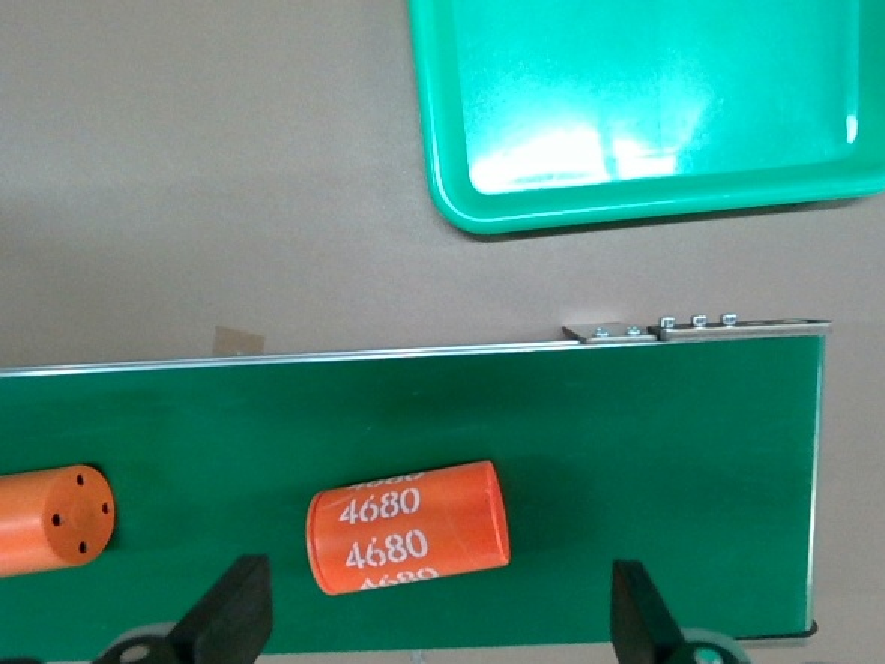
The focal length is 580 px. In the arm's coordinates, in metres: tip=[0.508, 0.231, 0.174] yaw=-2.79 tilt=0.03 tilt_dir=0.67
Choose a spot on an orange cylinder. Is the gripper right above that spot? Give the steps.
Orange cylinder: pixel (415, 526)
Going straight down, the gripper lands at: (462, 484)
Gap right in the picture ≈ -0.018 m
Gap up in the picture ≈ -0.016 m
Picture right, in the arm's axes = (cos(yaw), sin(yaw)) = (cos(-2.79), sin(-2.79)) = (-0.939, -0.344)
Picture up, in the arm's axes = (-sin(yaw), cos(yaw)) = (0.344, -0.939)
Move = gap right · picture right + gap up · picture up = -0.018 · (-0.939, -0.344) + (-0.016) · (0.344, -0.939) = (0.011, 0.021) m
New position = tip + move = (0.508, 0.231) + (0.011, 0.021) = (0.519, 0.252) m
Length of the move = √(0.011² + 0.021²) = 0.024 m
Lined up (within 0.02 m)? 0.024 ≥ 0.02, so no
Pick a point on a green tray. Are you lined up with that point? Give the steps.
Green tray: pixel (568, 113)
Going straight down, the gripper lands at: (462, 484)
Gap right in the picture ≈ 0.054 m
Gap up in the picture ≈ 0.174 m
Picture right, in the arm's axes = (cos(yaw), sin(yaw)) = (cos(-2.79), sin(-2.79)) = (-0.939, -0.344)
Picture up, in the arm's axes = (-sin(yaw), cos(yaw)) = (0.344, -0.939)
Move = gap right · picture right + gap up · picture up = 0.054 · (-0.939, -0.344) + 0.174 · (0.344, -0.939) = (0.009, -0.182) m
New position = tip + move = (0.508, 0.231) + (0.009, -0.182) = (0.517, 0.049) m
Length of the move = √(0.009² + (-0.182)²) = 0.182 m
Lined up (within 0.02 m)? 0.182 ≥ 0.02, so no
